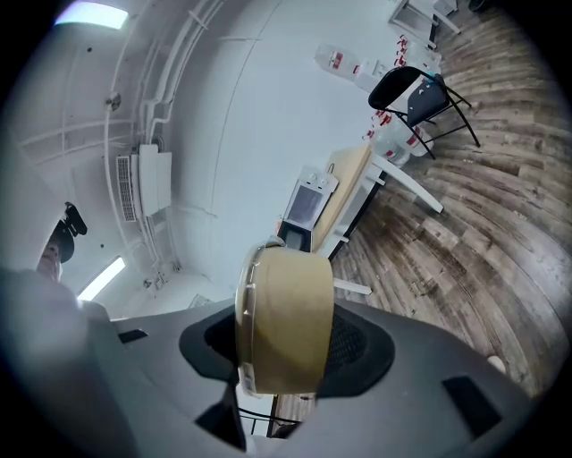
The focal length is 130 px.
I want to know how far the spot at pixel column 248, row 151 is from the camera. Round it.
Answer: Roughly 155 cm from the viewpoint.
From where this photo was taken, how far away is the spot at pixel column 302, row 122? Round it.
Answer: About 130 cm.
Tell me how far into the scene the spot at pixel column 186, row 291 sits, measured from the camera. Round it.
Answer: It's roughly 260 cm from the lens.
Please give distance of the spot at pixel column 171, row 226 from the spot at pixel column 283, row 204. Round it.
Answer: Somewhere around 244 cm.
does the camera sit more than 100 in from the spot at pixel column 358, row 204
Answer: No.
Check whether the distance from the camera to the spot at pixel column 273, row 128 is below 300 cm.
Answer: Yes.
